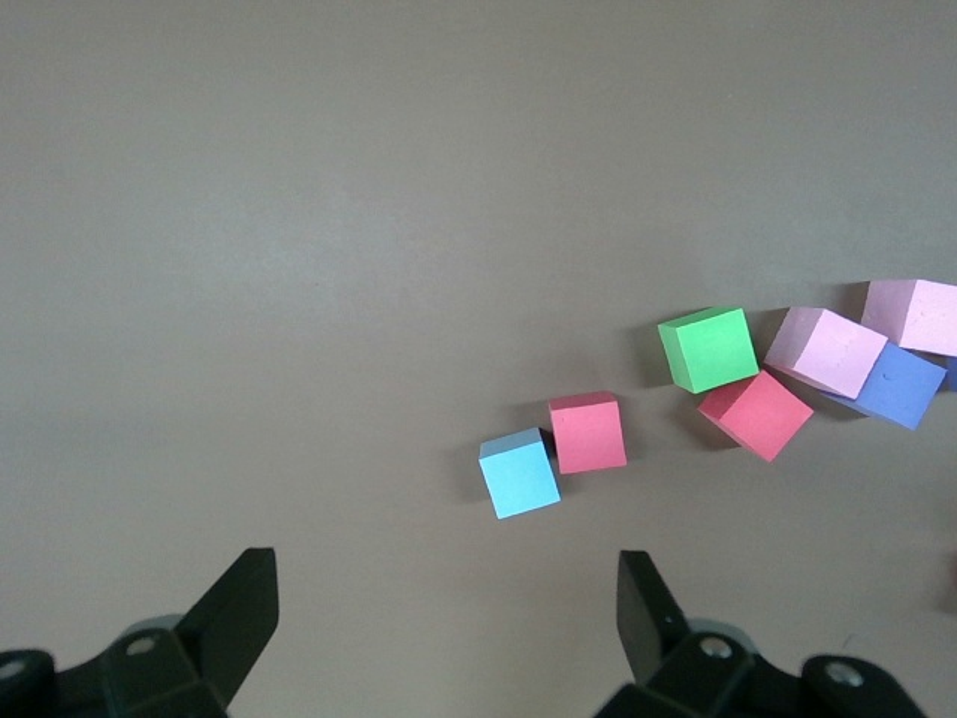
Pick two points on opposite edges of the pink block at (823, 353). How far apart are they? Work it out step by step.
Actual size ≈ 6.2 cm
Edges: (810, 383), (840, 318)
Apparent size = √((840 − 810)² + (383 − 318)²) = 72 px
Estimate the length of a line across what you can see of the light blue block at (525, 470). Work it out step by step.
Actual size ≈ 5.8 cm
Edges: (487, 482), (548, 464)
Apparent size = √((548 − 487)² + (482 − 464)²) = 64 px
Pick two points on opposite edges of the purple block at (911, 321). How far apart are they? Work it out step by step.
Actual size ≈ 5.9 cm
Edges: (907, 348), (919, 280)
Apparent size = √((919 − 907)² + (348 − 280)²) = 69 px
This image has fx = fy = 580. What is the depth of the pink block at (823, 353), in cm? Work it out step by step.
Depth = focal length × actual size ÷ apparent size = 580 × 6.2 ÷ 72 = 49.9 cm
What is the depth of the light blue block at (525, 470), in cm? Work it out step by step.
Depth = focal length × actual size ÷ apparent size = 580 × 5.8 ÷ 64 = 52.6 cm
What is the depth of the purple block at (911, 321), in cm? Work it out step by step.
Depth = focal length × actual size ÷ apparent size = 580 × 5.9 ÷ 69 = 49.6 cm
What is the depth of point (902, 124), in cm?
54.4
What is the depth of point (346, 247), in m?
0.567
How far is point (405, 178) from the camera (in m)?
0.559
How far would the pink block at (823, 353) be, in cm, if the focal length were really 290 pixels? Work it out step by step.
Depth = focal length × actual size ÷ apparent size = 290 × 6.2 ÷ 72 = 25.0 cm
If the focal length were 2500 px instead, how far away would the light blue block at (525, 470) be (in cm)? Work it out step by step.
Depth = focal length × actual size ÷ apparent size = 2500 × 5.8 ÷ 64 = 226.6 cm
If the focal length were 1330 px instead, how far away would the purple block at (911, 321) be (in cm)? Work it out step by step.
Depth = focal length × actual size ÷ apparent size = 1330 × 5.9 ÷ 69 = 113.7 cm
